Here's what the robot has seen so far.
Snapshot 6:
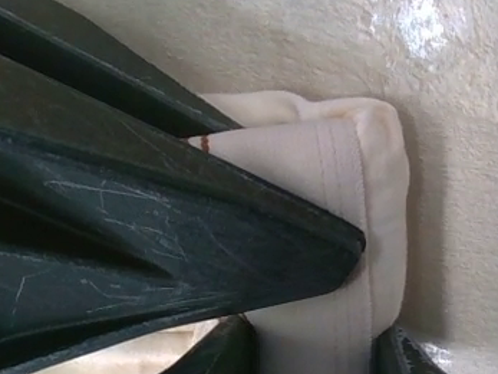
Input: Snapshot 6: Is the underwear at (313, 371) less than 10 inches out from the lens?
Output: yes
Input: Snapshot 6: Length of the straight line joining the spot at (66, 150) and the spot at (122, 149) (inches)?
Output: about 0.4 inches
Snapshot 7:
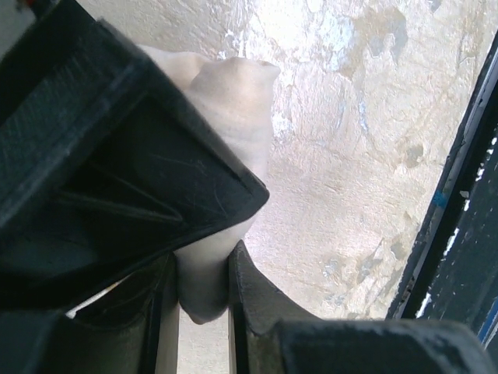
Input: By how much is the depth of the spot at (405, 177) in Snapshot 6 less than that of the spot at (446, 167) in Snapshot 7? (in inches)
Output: 2.8 inches
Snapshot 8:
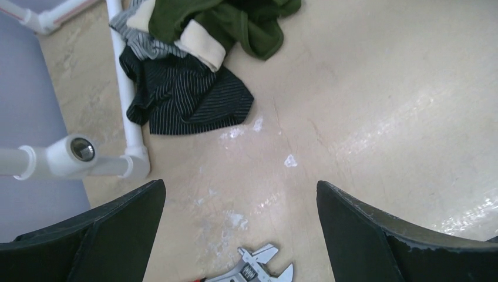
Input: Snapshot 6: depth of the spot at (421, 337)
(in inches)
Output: about 5.7 inches
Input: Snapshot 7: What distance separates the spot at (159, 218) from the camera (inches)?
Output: about 3.3 inches
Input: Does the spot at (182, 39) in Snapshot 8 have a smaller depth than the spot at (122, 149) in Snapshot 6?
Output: no
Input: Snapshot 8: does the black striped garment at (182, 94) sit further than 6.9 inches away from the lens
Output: yes
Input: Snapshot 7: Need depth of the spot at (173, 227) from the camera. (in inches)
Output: about 3.5 inches
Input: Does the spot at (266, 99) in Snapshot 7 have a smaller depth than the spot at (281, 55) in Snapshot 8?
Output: yes
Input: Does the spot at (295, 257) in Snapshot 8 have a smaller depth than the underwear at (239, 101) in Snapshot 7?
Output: no
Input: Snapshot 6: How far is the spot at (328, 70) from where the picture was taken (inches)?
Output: about 5.3 inches
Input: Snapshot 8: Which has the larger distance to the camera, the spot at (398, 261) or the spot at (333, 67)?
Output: the spot at (333, 67)
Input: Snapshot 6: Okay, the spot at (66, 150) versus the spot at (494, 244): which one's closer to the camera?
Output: the spot at (66, 150)
